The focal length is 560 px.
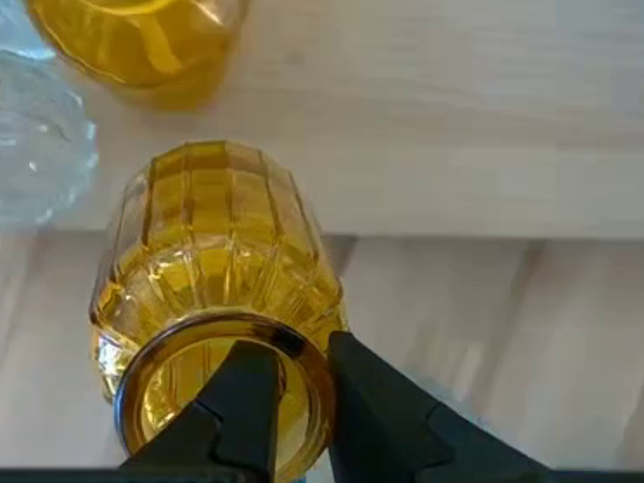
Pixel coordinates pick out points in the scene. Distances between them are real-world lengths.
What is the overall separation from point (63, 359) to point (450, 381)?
211 millimetres

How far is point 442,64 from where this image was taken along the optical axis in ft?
0.879

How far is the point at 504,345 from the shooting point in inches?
12.65

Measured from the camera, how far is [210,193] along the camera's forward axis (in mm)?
116

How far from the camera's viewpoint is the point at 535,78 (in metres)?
0.275

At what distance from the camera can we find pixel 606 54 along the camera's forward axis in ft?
0.921

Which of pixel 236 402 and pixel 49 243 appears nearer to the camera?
pixel 236 402

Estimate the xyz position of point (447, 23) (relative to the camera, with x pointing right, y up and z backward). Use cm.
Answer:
(5.6, 10.0, -26.8)

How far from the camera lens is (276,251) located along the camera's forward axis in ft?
0.338

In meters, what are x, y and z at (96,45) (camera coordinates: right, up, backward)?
(-0.069, 0.060, -0.165)

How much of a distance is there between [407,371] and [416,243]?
0.070 meters

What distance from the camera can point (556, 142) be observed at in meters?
0.277

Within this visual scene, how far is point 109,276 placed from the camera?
10.2 centimetres

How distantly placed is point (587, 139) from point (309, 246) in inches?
8.54

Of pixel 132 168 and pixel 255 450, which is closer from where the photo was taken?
pixel 255 450

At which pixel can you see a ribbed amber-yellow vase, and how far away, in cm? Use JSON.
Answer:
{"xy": [212, 291], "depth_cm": 9.7}

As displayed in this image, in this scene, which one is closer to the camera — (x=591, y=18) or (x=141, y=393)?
(x=141, y=393)

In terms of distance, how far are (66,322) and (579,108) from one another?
0.900ft
